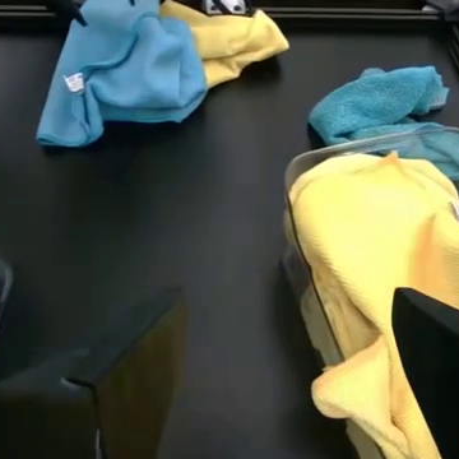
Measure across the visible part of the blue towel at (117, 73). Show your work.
Actual size ≈ 14.9 cm
Edge pixels: (55, 73), (203, 73)
Size in pixels = 203 - 55 = 148 px
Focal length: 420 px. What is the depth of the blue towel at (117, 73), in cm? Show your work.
Depth = focal length × actual size / size in pixels = 420 × 14.9 / 148 = 42.3 cm
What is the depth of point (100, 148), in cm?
42.9
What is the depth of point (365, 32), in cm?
56.1
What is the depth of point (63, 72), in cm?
41.4
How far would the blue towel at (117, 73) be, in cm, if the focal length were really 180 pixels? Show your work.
Depth = focal length × actual size / size in pixels = 180 × 14.9 / 148 = 18.1 cm
